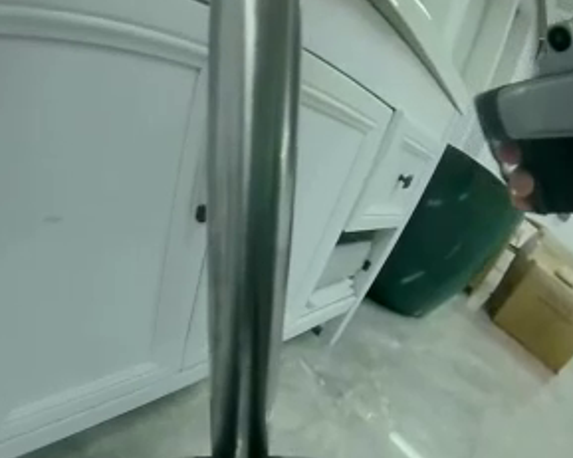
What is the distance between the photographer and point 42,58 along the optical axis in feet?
0.480

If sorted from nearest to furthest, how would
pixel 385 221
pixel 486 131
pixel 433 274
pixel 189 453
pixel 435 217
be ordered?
pixel 486 131 → pixel 189 453 → pixel 385 221 → pixel 435 217 → pixel 433 274

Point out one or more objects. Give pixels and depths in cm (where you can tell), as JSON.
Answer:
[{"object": "brown cardboard box", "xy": [544, 304]}, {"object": "thin silvery metal broom pole", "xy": [252, 155]}, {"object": "dark teal bin", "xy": [451, 234], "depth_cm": 106.0}]

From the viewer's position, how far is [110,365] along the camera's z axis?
11.54 inches

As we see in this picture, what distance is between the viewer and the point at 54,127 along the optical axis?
0.555 ft

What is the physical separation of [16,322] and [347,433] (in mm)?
734

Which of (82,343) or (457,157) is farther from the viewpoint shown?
(457,157)

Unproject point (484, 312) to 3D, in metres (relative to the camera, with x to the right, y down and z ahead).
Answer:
(1.365, 0.493, 1.848)

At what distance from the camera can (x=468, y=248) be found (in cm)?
106.9

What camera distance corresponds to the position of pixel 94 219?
21.8cm

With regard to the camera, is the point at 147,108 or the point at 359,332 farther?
the point at 359,332

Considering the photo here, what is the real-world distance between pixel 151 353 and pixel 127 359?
35 mm

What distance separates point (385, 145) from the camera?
1.681 ft

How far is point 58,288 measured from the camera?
21.1 centimetres

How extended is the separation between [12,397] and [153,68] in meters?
0.343

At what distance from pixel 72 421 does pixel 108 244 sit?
0.847 ft

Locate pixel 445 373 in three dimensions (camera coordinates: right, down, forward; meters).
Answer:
(0.638, 0.525, 1.028)

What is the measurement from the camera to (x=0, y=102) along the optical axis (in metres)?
0.136
